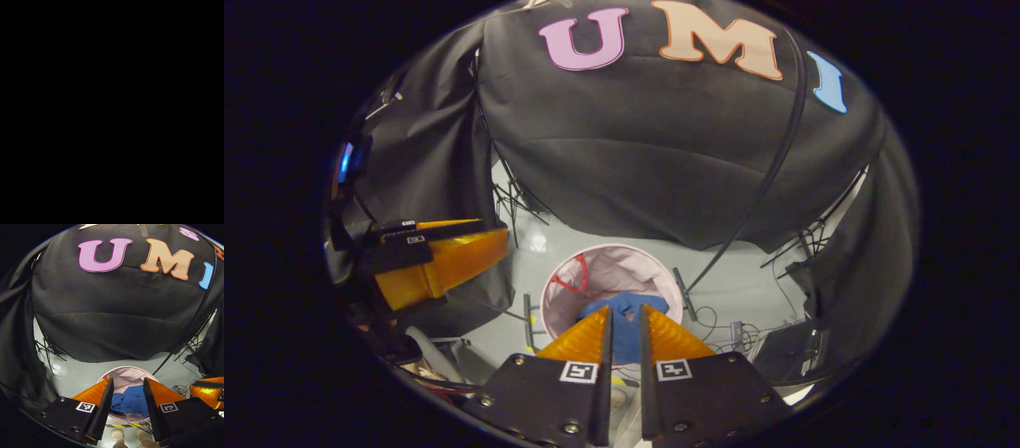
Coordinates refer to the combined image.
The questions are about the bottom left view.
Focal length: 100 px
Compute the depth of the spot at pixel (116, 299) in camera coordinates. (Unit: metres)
Maybe 0.529m.
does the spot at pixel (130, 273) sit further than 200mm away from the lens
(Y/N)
Y
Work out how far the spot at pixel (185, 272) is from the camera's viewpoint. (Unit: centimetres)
About 34.6cm from the camera.
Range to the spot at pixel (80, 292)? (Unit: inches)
Looks like 18.7in.
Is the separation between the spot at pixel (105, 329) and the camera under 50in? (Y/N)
Y
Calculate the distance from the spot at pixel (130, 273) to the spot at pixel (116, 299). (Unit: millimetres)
Close to 188mm.
